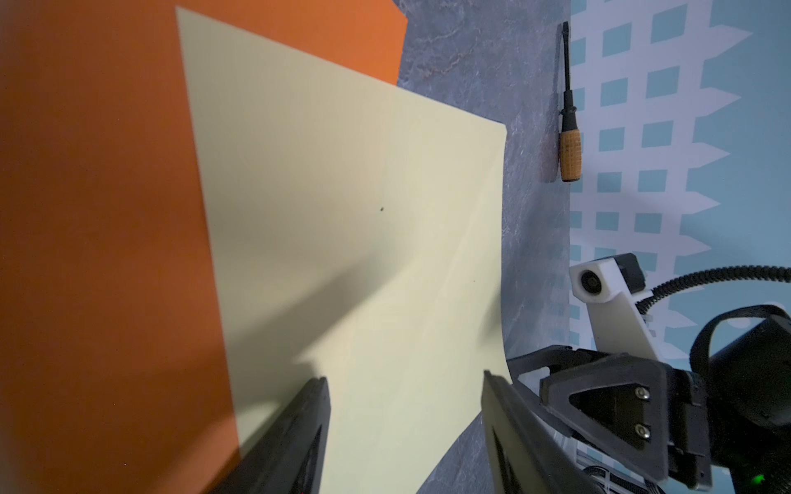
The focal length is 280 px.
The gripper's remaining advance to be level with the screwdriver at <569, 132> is 276 millimetres.
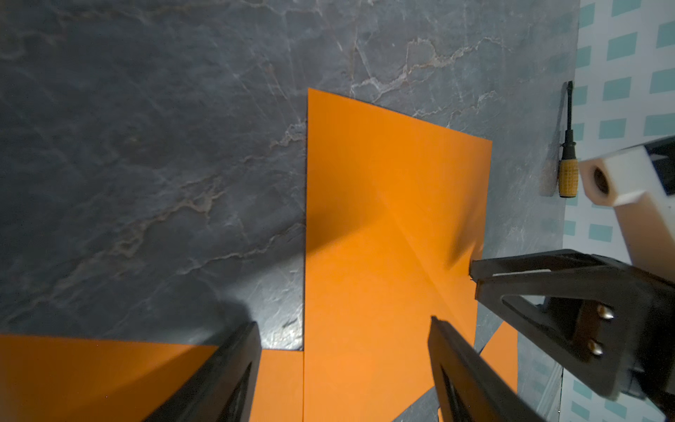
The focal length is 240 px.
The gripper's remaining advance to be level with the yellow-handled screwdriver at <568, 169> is 279 millimetres.
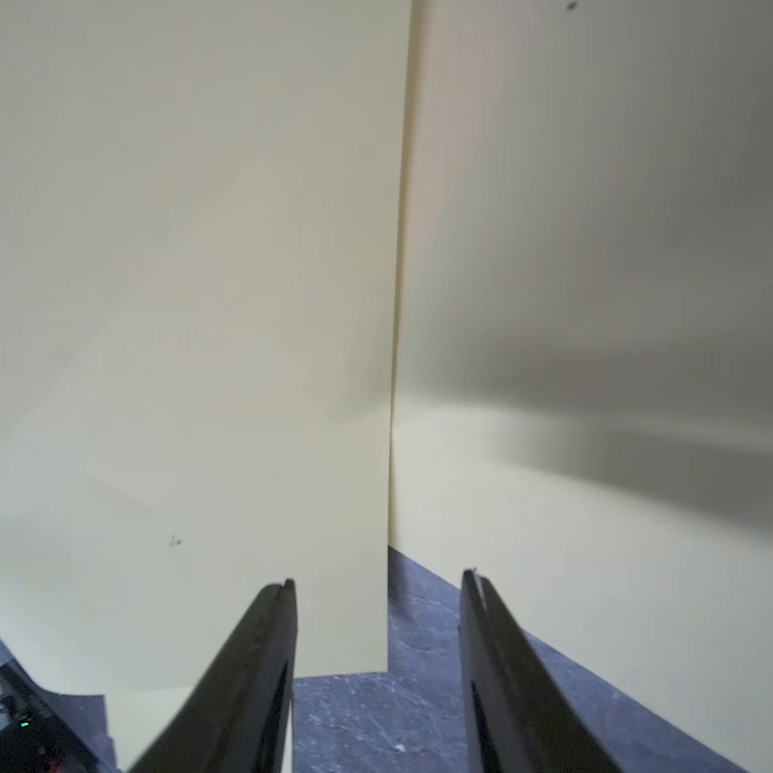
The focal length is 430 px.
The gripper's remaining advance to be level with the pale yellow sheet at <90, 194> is 51 millimetres.
